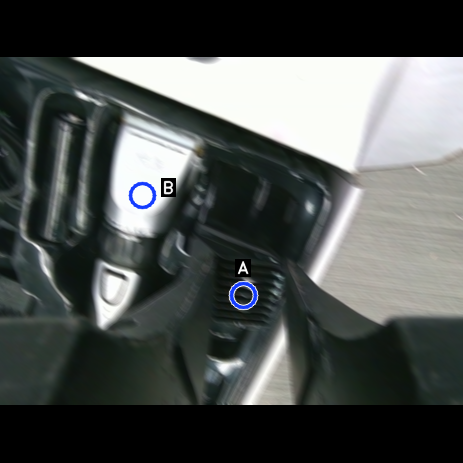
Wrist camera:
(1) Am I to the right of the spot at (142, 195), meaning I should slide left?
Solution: yes
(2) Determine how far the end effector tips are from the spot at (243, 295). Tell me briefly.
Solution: Distance is 0.014 m.
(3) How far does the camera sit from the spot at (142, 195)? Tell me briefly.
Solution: It's roughly 0.163 m from the lens.
